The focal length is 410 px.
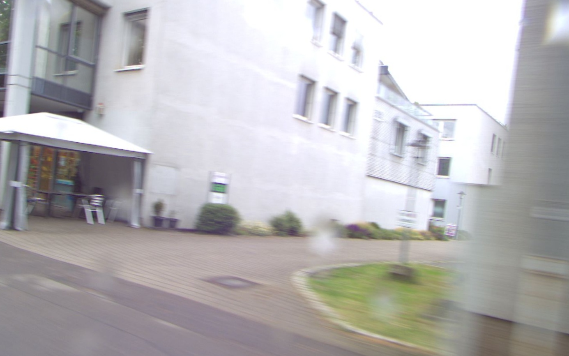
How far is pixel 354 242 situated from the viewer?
57.6 ft

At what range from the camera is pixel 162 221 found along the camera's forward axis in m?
11.6

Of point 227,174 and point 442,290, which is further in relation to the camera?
point 227,174

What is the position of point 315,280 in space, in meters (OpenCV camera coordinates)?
(0.58, 1.88, 7.71)

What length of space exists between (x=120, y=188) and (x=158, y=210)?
160 centimetres

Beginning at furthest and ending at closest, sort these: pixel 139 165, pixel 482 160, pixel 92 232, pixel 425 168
1. pixel 482 160
2. pixel 425 168
3. pixel 139 165
4. pixel 92 232

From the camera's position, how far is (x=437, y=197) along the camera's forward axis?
120 feet

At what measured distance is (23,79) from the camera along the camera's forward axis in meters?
11.0

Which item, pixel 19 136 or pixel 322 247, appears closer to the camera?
pixel 19 136

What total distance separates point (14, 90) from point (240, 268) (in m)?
8.33

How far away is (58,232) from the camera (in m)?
8.82

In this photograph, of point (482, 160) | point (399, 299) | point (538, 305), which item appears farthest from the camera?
point (482, 160)

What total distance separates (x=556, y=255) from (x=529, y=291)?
1.17ft

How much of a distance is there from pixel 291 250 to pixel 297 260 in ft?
5.70

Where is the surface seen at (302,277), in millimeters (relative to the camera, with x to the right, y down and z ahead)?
(332, 1783, 7469)

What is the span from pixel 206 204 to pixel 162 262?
20.3ft

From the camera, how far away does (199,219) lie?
12.5m

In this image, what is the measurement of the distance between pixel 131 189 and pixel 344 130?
44.4 ft

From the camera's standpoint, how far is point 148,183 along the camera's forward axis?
11.8 meters

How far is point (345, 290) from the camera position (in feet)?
23.7

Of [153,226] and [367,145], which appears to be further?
[367,145]

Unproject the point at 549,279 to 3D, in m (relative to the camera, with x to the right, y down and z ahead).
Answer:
(1.98, 0.74, 3.17)

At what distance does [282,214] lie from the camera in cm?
1676
